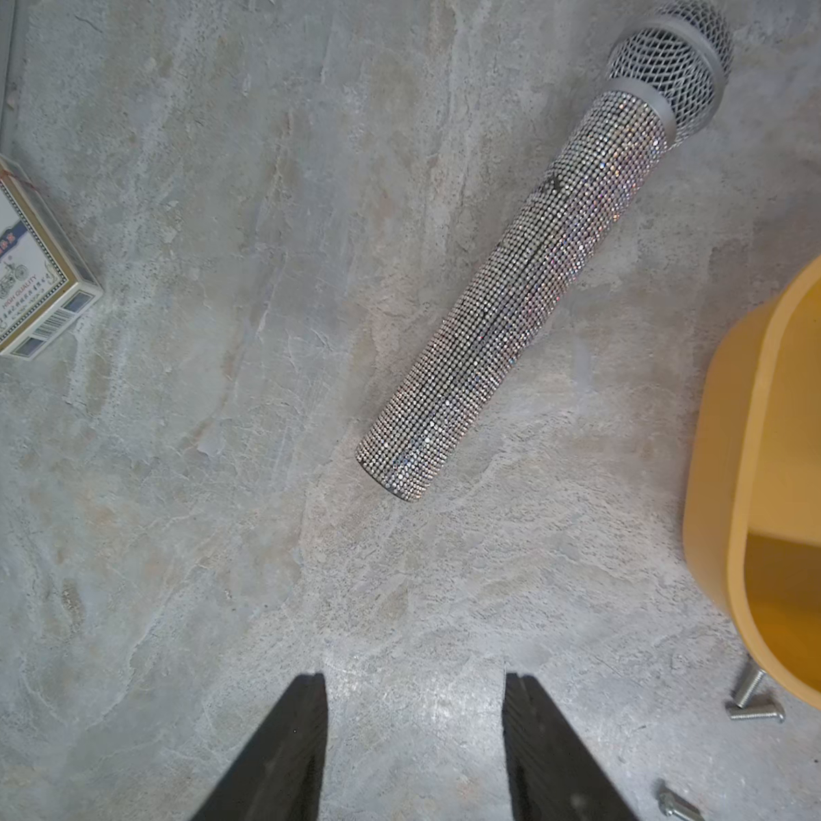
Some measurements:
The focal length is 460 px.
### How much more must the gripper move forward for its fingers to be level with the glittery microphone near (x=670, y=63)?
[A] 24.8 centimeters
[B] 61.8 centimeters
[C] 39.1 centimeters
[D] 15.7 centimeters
[D] 15.7 centimeters

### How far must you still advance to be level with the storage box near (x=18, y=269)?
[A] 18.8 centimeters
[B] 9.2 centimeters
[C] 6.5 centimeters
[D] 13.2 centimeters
[A] 18.8 centimeters

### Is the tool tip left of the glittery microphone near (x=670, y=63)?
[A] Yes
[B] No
[A] Yes

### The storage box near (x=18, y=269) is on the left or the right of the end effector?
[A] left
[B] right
[A] left

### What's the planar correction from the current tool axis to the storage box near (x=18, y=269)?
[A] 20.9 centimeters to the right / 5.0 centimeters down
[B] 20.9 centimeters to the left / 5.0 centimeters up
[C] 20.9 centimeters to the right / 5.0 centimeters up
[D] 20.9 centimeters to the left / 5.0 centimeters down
[B] 20.9 centimeters to the left / 5.0 centimeters up

